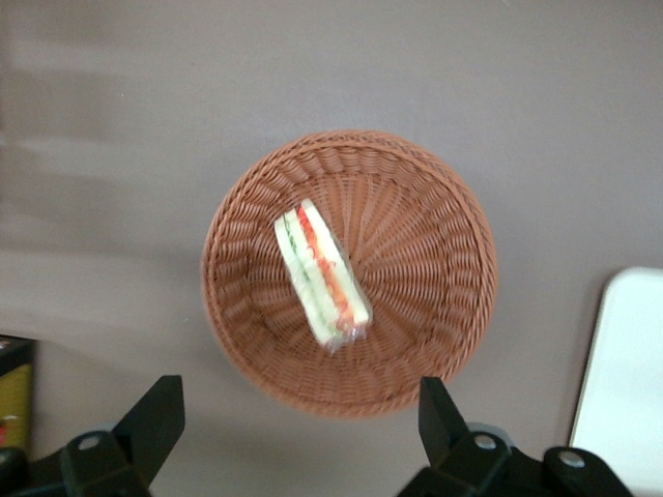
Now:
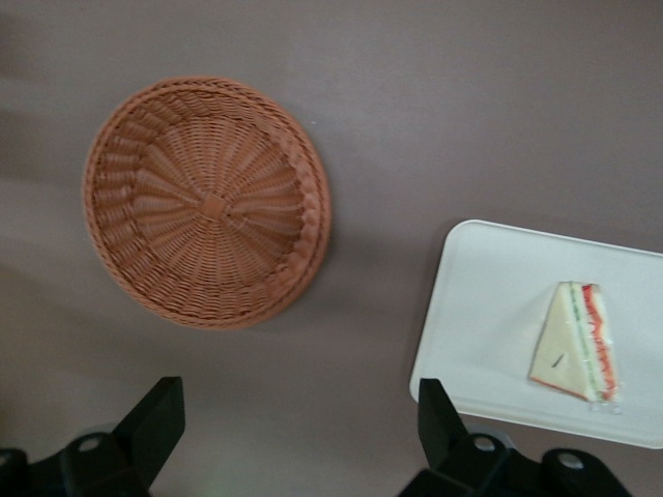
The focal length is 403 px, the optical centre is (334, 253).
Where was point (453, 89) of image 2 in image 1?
[606, 131]
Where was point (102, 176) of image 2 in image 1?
[223, 246]
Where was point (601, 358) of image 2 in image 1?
out of view
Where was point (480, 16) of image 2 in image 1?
[634, 53]
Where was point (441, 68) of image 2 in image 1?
[593, 110]
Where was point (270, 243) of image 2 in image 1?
[411, 311]
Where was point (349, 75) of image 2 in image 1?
[494, 121]
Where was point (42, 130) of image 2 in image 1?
[141, 197]
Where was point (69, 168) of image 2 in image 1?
[170, 237]
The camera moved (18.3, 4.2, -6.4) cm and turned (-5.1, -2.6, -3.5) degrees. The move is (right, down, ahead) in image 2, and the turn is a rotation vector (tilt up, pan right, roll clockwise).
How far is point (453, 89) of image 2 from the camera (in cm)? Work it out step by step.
In image 1: (606, 131)
Lens distortion: small
Corrected for the turn = (606, 131) rotated by (5.1, 2.6, 3.5) degrees = (651, 105)
Shift in x = 651 - 453 = 198 px
Pixels from centre = 651 - 334 = 317 px
Depth = (focal length * move right - pixels from centre * move ahead) / shift = (403 * 18.3 - 317 * (-6.4)) / 198 = (7374.9 - (-2028.8)) / 198 = 9403.7 / 198 = 47.5 cm
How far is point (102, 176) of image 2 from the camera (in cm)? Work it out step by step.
In image 1: (223, 246)
Lens distortion: small
Corrected for the turn = (223, 246) rotated by (5.1, 2.6, 3.5) degrees = (244, 204)
Shift in x = 244 - 102 = 142 px
Pixels from centre = 244 - 334 = -90 px
Depth = (focal length * move right - pixels from centre * move ahead) / shift = (403 * 18.3 - (-90) * (-6.4)) / 142 = (7374.9 - 576) / 142 = 6798.9 / 142 = 47.9 cm
